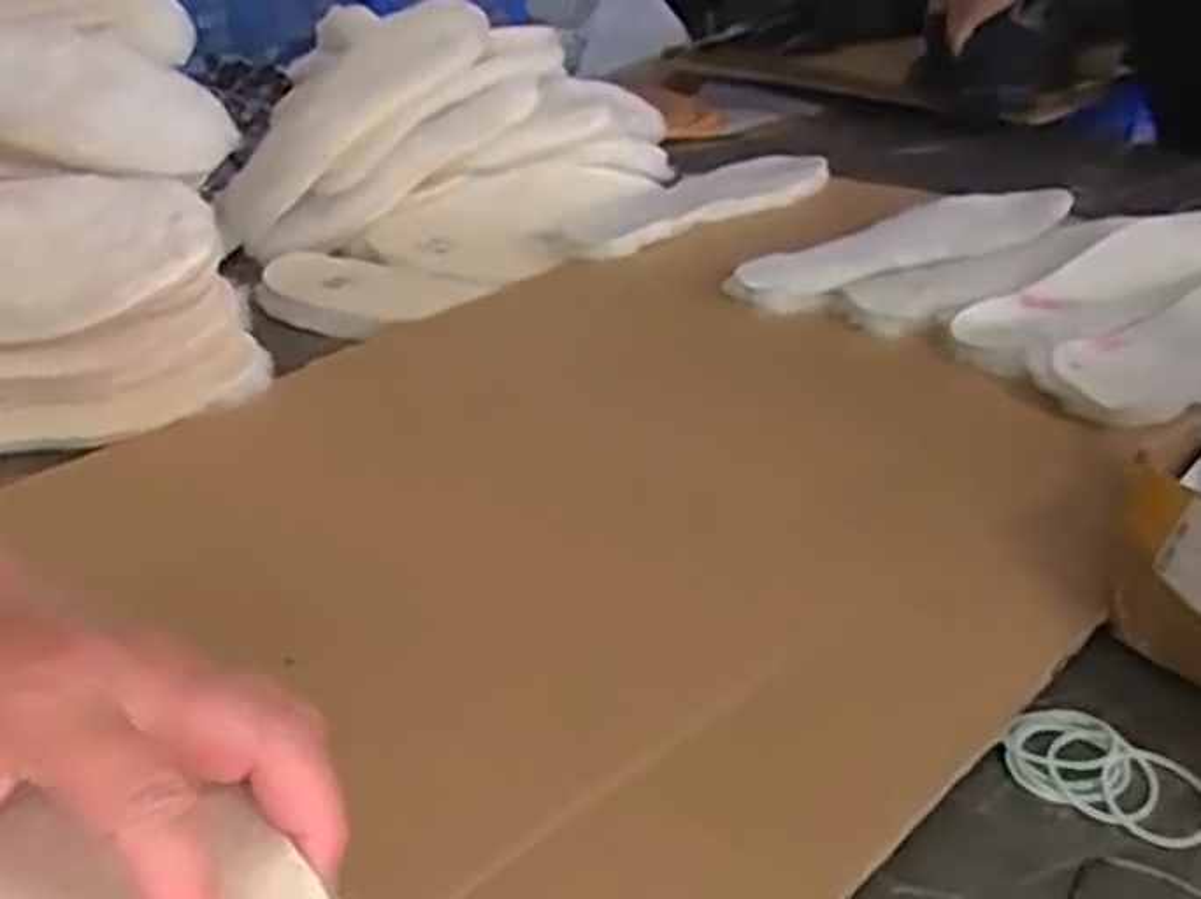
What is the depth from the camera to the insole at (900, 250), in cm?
86.5
